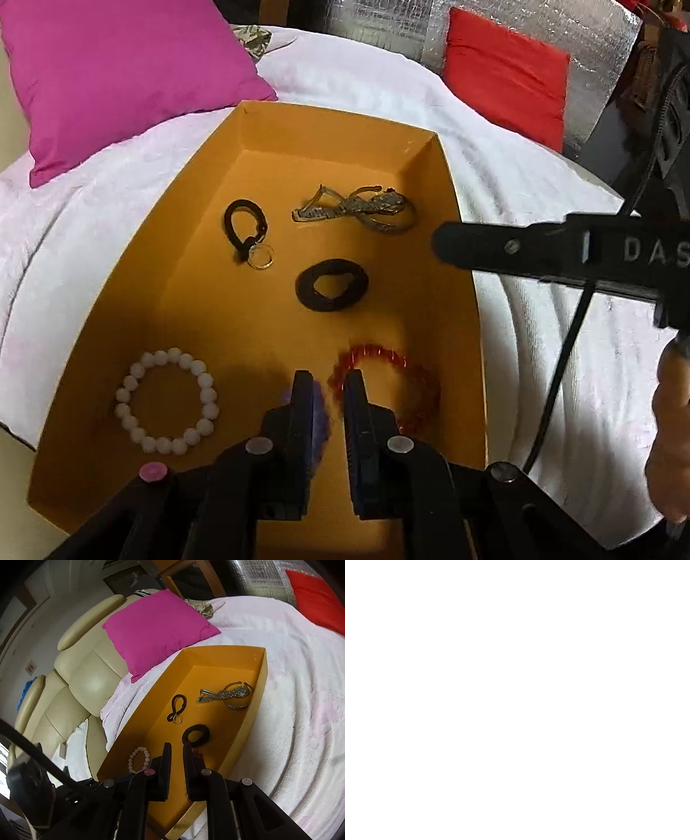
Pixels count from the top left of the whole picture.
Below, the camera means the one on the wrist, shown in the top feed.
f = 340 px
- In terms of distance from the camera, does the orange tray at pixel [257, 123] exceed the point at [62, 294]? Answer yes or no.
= yes
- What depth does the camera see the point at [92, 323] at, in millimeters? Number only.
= 135
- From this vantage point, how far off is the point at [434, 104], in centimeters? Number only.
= 55.9
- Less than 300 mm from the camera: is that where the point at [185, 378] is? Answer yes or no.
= yes
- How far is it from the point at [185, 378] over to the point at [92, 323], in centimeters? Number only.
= 6.4
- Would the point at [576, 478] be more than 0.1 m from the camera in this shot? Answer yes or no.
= yes
